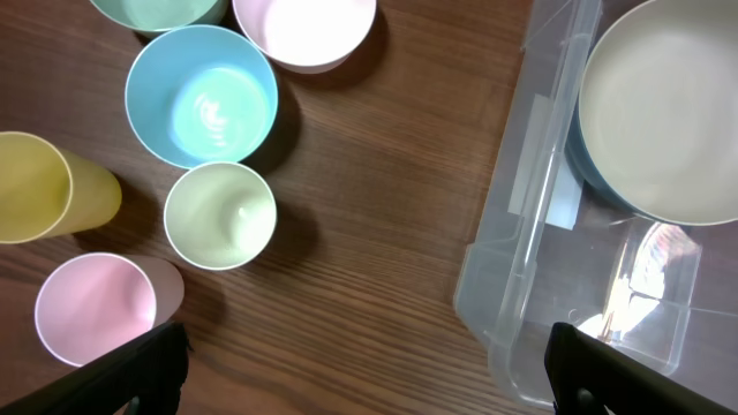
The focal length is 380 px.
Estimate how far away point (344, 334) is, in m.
0.346
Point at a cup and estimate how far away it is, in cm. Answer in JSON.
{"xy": [111, 294], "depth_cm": 31.3}
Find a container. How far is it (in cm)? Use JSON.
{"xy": [574, 263], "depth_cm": 37.0}
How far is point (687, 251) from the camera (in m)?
0.382
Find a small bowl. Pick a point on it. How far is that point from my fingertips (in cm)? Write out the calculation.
Where the fingertips would meet: pixel (365, 341), depth ≈ 9.5 cm
Small bowl: pixel (201, 85), depth ≈ 34.4 cm
Forward = object depth − fingertip depth = 34.4 − 9.5 = 24.9 cm
Right of the fingertips ≈ -15.5 cm
Down from the fingertips ≈ -14.7 cm
Straight-line distance = √(forward² + right² + down²) = √(24.9² + (-15.5)² + (-14.7)²) = 32.8 cm
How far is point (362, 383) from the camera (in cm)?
34.5
